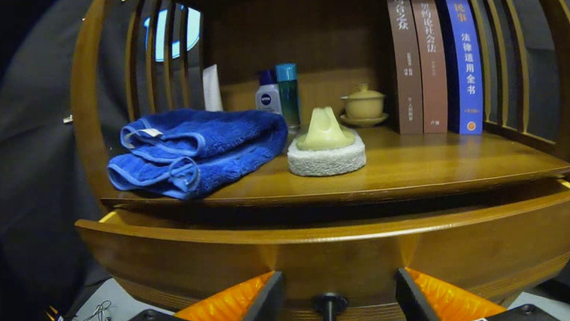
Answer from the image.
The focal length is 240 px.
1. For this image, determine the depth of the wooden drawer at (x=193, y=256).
The wooden drawer at (x=193, y=256) has a depth from the camera of 0.135 meters.
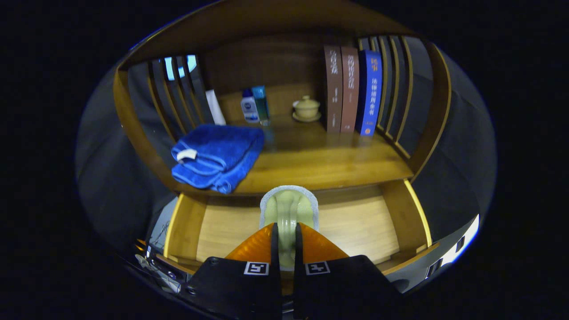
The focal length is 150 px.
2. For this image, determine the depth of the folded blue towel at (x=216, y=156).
The folded blue towel at (x=216, y=156) has a depth from the camera of 0.240 meters.
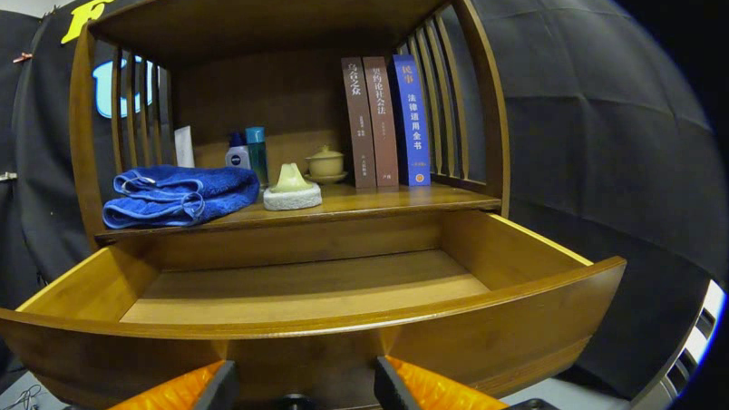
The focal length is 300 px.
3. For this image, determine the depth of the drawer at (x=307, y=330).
The drawer at (x=307, y=330) has a depth from the camera of 0.117 meters.
